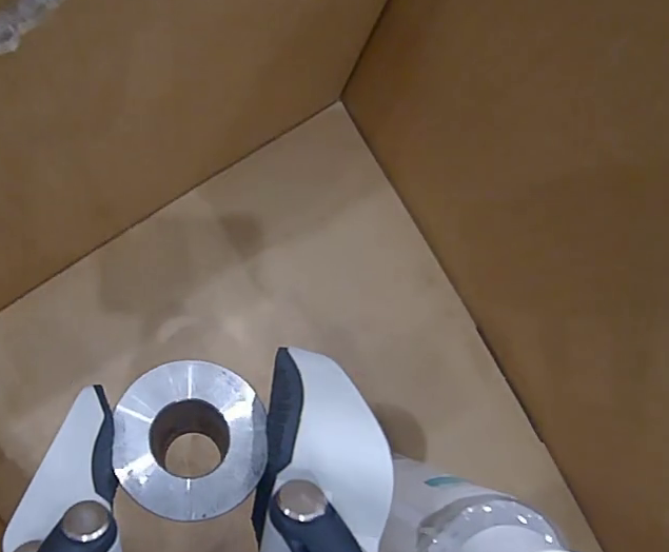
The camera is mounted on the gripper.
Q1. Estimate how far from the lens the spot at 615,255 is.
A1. About 159 mm

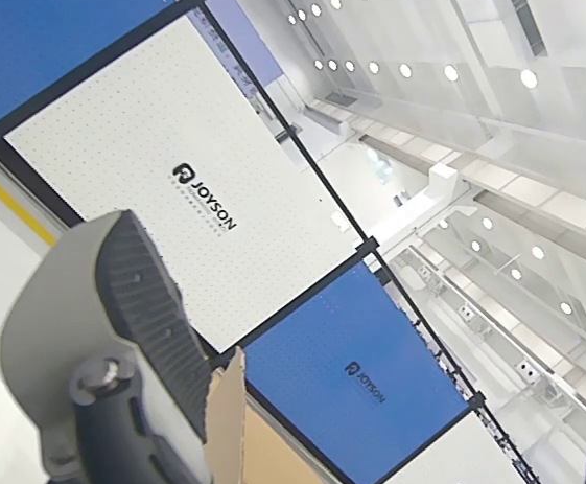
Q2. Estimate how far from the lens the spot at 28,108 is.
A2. About 2312 mm

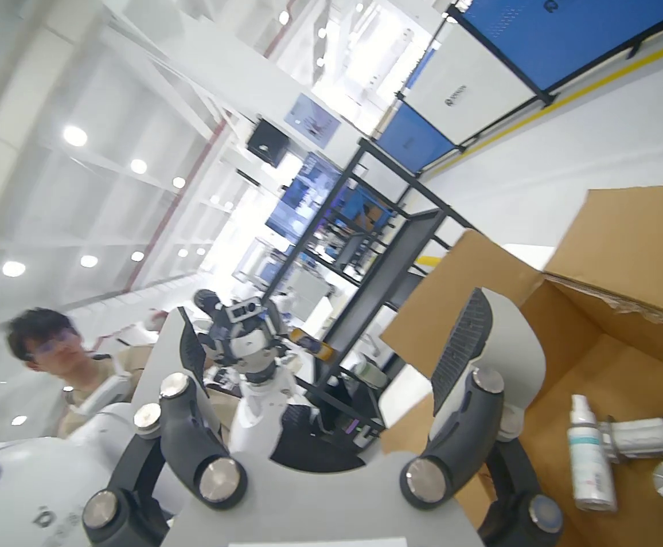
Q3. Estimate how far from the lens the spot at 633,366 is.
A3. About 335 mm

